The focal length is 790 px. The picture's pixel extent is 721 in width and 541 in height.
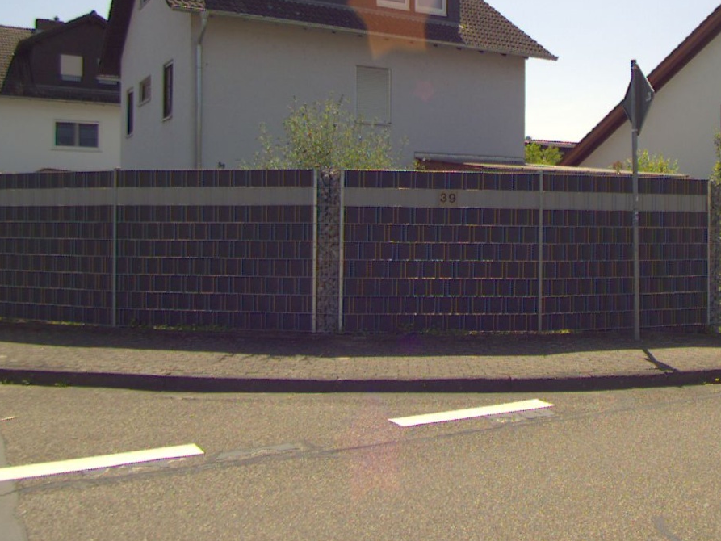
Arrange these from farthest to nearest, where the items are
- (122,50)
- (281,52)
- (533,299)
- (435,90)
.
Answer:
1. (122,50)
2. (435,90)
3. (281,52)
4. (533,299)

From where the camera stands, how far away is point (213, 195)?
9.43m

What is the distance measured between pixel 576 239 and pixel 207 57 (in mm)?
10502

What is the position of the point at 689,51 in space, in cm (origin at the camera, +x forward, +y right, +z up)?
(2563, 1104, 706)

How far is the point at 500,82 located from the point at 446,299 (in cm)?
1282

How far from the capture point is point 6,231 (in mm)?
10585

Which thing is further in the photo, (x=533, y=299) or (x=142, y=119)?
(x=142, y=119)

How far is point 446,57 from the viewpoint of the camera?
19.9 meters

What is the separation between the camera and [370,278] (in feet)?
30.5

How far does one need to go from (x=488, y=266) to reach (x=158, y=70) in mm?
12587

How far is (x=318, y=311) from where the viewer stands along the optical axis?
928 cm

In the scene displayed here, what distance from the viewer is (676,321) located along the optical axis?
1000cm

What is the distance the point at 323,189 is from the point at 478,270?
203cm

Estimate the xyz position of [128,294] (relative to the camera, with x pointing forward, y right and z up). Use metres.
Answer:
(9.77, -2.76, -0.26)

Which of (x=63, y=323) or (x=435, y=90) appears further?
(x=435, y=90)

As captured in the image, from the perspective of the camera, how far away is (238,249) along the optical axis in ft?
30.8

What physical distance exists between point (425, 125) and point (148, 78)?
22.9ft

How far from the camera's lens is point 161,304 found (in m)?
9.62

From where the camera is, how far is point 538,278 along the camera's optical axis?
9.32 metres

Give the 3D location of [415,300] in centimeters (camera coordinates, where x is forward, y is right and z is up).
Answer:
(926, 65, -34)

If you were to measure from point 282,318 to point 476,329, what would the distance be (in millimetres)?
2254

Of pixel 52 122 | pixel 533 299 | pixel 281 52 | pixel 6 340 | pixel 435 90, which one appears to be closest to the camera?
pixel 6 340

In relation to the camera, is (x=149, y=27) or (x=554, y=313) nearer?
(x=554, y=313)
